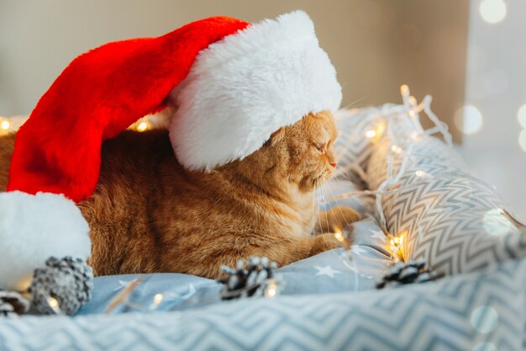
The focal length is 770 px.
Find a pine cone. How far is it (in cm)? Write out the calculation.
Position in the image: (408, 273)
Endpoints: (376, 284), (442, 273)
Size in the image = √((442 - 376)² + (284 - 273)²) = 67 px
Real size ≈ 7.0 cm
Distance = focal length · real size / size in the image = 770 · 7.0 / 67 = 80.4 cm
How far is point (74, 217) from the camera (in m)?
0.888
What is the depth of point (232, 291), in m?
0.817
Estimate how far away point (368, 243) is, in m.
0.973
